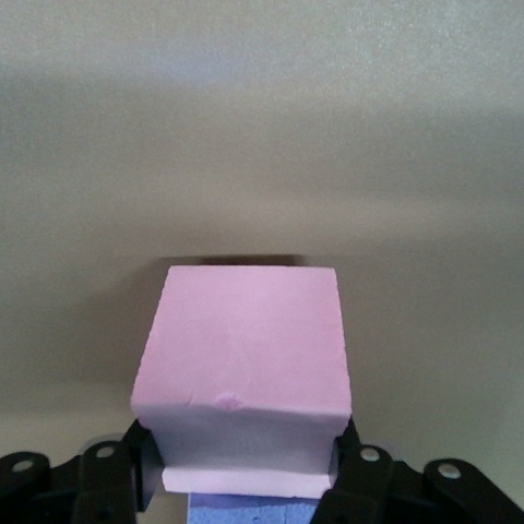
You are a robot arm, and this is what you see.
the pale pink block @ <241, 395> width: 6.1 cm
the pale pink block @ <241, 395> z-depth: 11.8 cm
